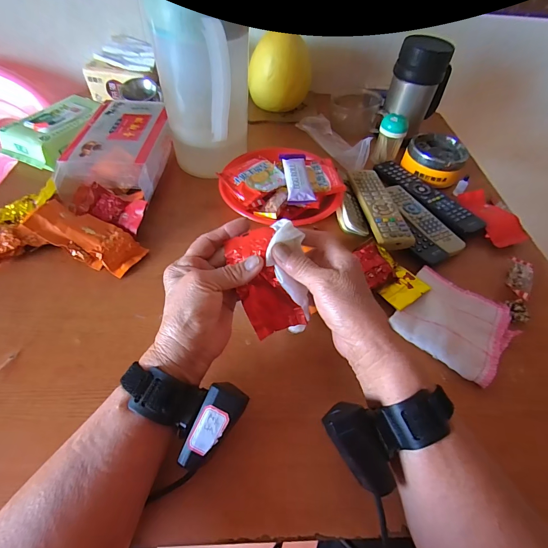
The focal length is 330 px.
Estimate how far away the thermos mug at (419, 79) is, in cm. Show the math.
Endpoints: (442, 39), (407, 136)
Physical size ≈ 19.9 cm
Size in pixels = √((442 - 407)² + (136 - 39)²) = 103 px
Depth = focal length × physical size / size in pixels = 330 × 19.9 / 103 = 63.8 cm
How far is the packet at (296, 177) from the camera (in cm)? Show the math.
Endpoints: (293, 154), (302, 206)
Physical size ≈ 7.9 cm
Size in pixels = √((302 - 293)² + (206 - 154)²) = 53 px
Depth = focal length × physical size / size in pixels = 330 × 7.9 / 53 = 49.2 cm
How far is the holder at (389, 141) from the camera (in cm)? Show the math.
Endpoints: (393, 113), (377, 164)
Physical size ≈ 9.8 cm
Size in pixels = √((393 - 377)² + (164 - 113)²) = 53 px
Depth = focal length × physical size / size in pixels = 330 × 9.8 / 53 = 61.0 cm
